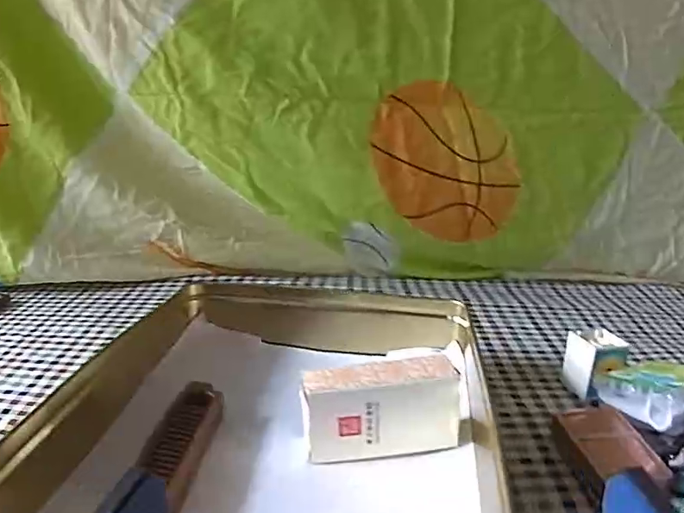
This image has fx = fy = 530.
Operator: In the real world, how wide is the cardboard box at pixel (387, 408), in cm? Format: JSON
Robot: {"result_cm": 4.8}
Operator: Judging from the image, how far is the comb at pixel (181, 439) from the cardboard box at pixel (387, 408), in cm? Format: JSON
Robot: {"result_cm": 10.2}
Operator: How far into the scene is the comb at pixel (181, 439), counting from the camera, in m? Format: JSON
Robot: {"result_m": 0.238}
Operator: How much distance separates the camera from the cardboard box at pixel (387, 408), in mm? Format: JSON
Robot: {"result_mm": 251}
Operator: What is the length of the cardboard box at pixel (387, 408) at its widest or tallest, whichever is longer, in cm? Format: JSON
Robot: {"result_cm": 7.7}
